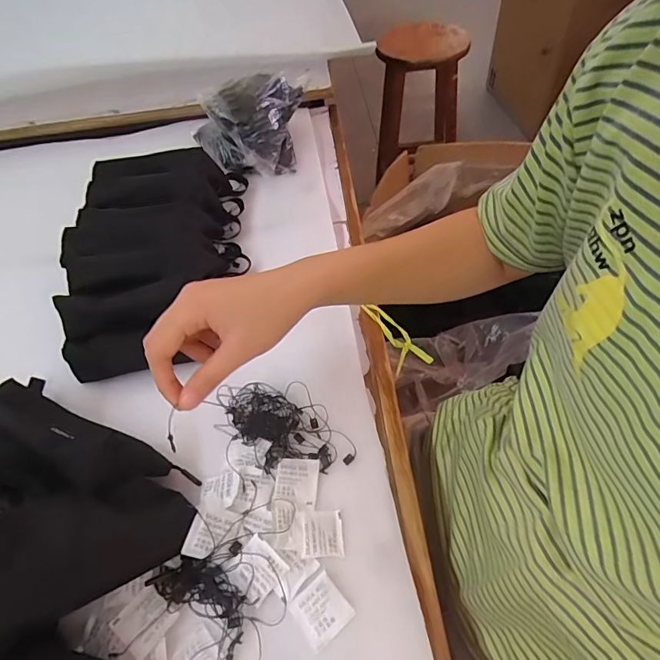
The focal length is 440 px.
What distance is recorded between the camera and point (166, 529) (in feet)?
1.217

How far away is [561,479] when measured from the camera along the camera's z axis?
0.974 feet

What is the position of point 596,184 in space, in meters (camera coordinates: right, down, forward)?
(0.151, -0.082, 0.251)

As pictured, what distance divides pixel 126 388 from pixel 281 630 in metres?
0.294

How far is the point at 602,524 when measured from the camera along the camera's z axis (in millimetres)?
264

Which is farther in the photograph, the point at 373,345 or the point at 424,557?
the point at 373,345

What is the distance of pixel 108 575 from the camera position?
13.08 inches

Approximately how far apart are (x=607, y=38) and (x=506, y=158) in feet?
3.004

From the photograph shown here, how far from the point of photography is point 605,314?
246 mm

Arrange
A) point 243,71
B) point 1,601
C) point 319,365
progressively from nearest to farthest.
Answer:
point 1,601 < point 319,365 < point 243,71

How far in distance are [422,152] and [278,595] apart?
93.5cm

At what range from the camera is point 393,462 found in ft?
1.396

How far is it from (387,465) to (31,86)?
957 millimetres

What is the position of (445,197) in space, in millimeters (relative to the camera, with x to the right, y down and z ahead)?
(263, -303, 1014)

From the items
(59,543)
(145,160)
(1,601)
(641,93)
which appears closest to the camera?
(641,93)

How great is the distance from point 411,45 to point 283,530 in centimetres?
147.3

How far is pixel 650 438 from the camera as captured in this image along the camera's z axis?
229mm

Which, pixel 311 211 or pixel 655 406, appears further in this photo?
pixel 311 211

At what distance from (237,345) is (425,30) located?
5.039ft

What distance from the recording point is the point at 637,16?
217 mm

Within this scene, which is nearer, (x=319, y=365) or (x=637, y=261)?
(x=637, y=261)

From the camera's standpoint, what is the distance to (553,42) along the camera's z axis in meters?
1.787

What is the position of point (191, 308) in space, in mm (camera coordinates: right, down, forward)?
(-93, -14, 299)
